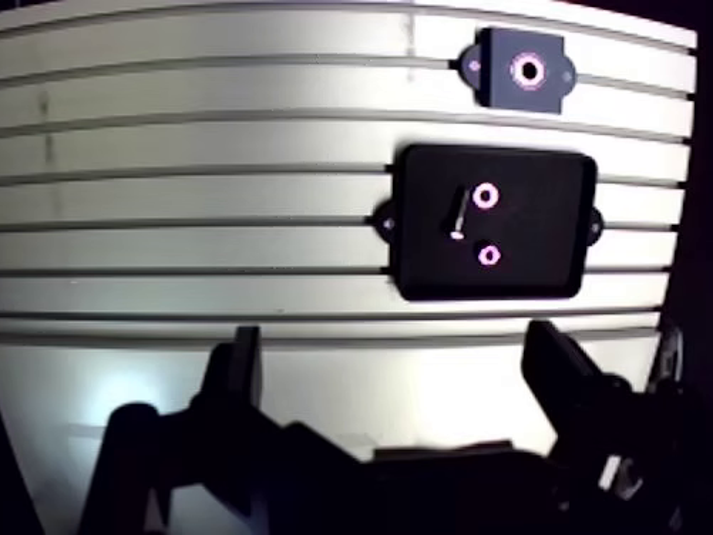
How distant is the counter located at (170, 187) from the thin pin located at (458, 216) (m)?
About 0.272 m.
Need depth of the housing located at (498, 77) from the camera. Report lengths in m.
About 0.456 m.
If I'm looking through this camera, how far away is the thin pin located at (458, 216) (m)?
About 0.509 m.
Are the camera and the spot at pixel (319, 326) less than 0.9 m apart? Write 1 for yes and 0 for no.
1
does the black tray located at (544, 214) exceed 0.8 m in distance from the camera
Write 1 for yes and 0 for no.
0
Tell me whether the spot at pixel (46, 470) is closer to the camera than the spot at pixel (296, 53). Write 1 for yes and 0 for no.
0
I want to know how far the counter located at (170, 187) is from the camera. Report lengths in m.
About 0.485 m.
